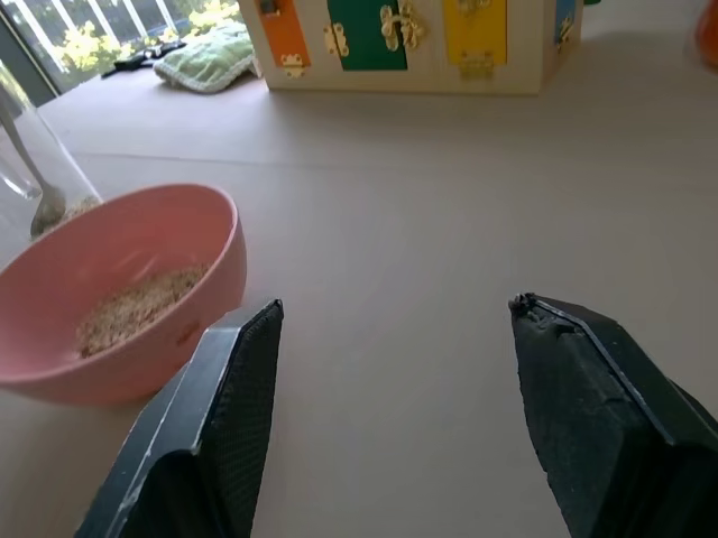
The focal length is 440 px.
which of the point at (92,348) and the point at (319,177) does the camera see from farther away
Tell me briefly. The point at (319,177) is the farther one.
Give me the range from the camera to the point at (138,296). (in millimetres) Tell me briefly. Close to 263 millimetres.
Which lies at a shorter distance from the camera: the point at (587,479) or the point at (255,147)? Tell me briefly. The point at (587,479), it seems.
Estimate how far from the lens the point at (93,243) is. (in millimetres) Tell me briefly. The point at (93,243) sits about 266 millimetres away.
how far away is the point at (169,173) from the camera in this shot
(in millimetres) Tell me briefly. 400 millimetres, roughly.
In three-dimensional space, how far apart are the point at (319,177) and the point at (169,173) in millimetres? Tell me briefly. About 160 millimetres apart.
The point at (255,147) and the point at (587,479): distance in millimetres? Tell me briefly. roughly 376 millimetres
